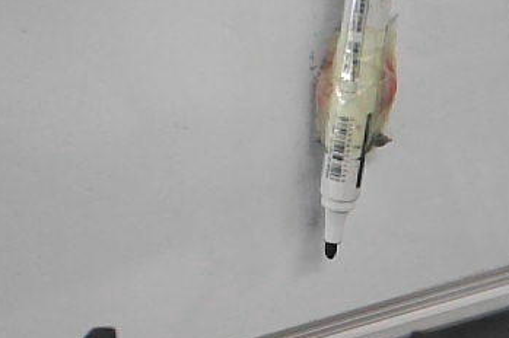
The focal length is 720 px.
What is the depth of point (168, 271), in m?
0.280
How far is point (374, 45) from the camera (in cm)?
23.6
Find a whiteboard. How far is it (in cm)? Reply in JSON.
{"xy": [56, 53], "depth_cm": 24.7}
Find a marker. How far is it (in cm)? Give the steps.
Position in the image: (358, 111)
Edges: (335, 54), (385, 61)
Span in pixels = sqrt((385 - 335)**2 + (61 - 54)**2) = 50 px
True span ~ 1.7 cm
Distance = focal length * true span / span in pixels = 720 * 1.7 / 50 = 24.5 cm
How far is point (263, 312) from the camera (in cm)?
29.3
